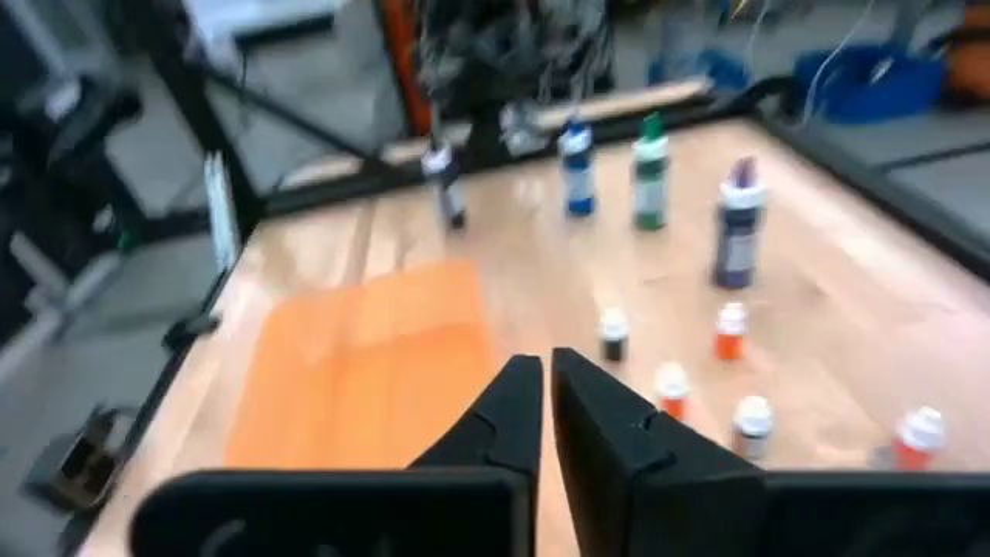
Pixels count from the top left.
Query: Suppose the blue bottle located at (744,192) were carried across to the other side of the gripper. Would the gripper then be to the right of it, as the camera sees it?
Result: Yes
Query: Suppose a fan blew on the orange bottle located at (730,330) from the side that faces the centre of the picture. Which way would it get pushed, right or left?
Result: Right
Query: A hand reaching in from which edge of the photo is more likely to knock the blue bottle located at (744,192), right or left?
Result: Right
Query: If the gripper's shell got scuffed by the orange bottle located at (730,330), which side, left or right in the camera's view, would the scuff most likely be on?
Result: Right
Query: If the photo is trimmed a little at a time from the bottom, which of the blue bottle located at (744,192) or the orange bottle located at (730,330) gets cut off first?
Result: The orange bottle
